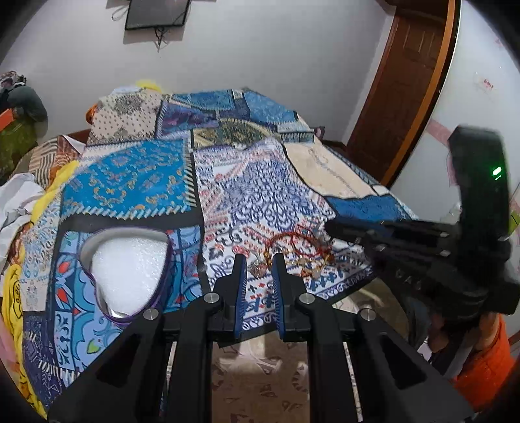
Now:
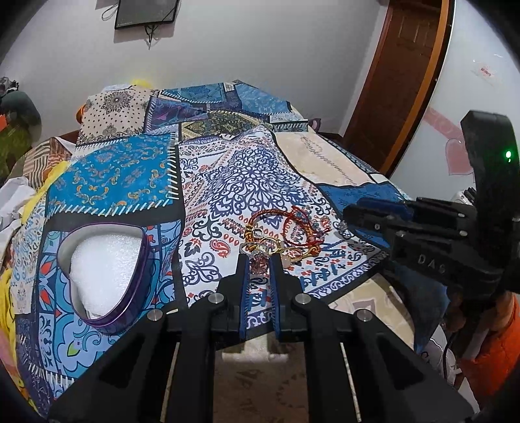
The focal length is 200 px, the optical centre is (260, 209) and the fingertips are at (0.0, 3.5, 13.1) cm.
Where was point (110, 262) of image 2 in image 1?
[134, 264]
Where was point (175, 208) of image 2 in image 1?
[193, 214]
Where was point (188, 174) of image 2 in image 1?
[204, 182]
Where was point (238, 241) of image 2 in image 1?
[257, 246]
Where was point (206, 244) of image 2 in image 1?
[229, 249]
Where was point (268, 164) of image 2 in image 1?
[281, 176]
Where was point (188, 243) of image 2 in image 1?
[212, 248]
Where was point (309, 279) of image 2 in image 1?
[319, 282]
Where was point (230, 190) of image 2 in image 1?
[248, 200]
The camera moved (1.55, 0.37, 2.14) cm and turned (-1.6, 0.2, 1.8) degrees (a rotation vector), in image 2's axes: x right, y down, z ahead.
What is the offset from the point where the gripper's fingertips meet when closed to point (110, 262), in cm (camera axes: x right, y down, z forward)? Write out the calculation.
Same point in image 1: (134, 264)
Lens distortion: too large to triangulate
Depth by eye ≈ 13.3 cm
Right of the camera ≈ -13.0 cm
Down from the camera ≈ 4.6 cm
Offset = (right, down, depth) − fingertips = (-13.0, 4.6, 13.3) − (0.0, 3.5, 13.1) = (-13.0, 1.1, 0.2) cm
If I closed now, would that point be between the fingertips? no
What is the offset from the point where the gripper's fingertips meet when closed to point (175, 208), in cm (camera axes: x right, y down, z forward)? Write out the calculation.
Same point in image 1: (193, 214)
Lens distortion: too large to triangulate
Depth by eye ≈ 22.2 cm
Right of the camera ≈ -10.2 cm
Down from the camera ≈ -0.2 cm
Offset = (right, down, depth) − fingertips = (-10.2, -0.2, 22.2) − (0.0, 3.5, 13.1) = (-10.2, -3.7, 9.1) cm
If I closed now, would that point be between the fingertips? no
